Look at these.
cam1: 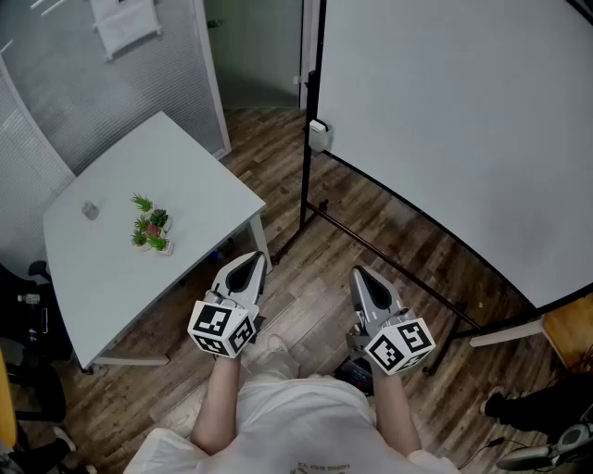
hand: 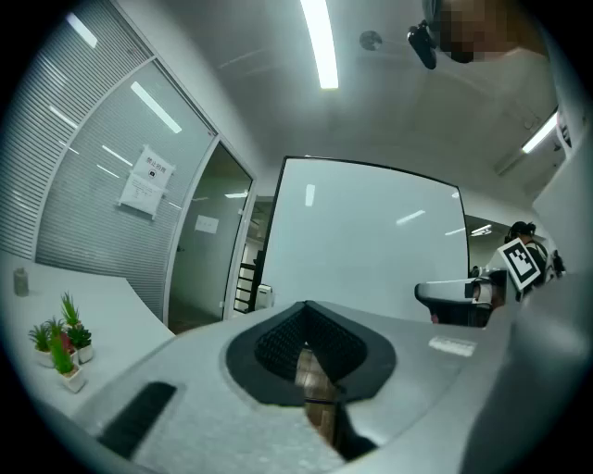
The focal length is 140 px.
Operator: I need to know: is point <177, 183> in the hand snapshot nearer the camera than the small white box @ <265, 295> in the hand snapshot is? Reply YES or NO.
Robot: NO
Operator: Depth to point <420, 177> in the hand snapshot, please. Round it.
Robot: Approximately 61 cm
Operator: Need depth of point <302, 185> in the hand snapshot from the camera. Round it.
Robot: Approximately 68 cm
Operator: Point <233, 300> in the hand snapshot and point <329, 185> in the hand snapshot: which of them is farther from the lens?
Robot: Point <233, 300> in the hand snapshot
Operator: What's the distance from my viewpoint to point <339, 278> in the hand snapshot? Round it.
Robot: Approximately 57 cm
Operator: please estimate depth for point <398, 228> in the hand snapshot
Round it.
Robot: Approximately 58 cm
